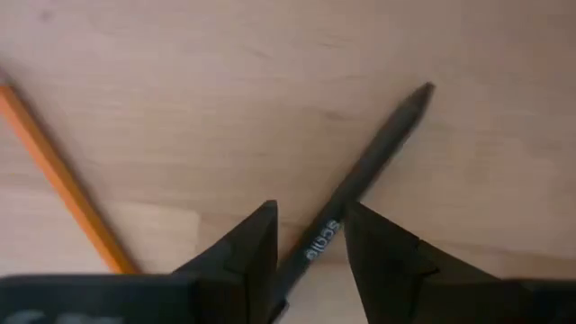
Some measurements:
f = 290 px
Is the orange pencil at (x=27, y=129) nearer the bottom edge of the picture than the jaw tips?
No
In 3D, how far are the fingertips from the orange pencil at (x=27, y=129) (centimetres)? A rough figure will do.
Approx. 12 cm
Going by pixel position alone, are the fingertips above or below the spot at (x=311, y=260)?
Above
